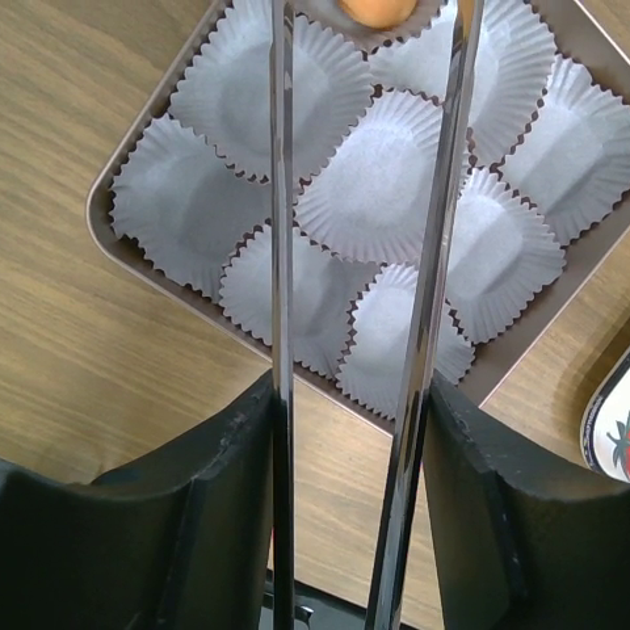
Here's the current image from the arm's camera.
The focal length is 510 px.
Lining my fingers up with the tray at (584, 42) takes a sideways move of 10 cm to the right.
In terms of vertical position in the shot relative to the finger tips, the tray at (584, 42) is further up.
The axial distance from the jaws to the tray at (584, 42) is 15 cm.
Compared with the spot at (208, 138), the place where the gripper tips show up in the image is lower.
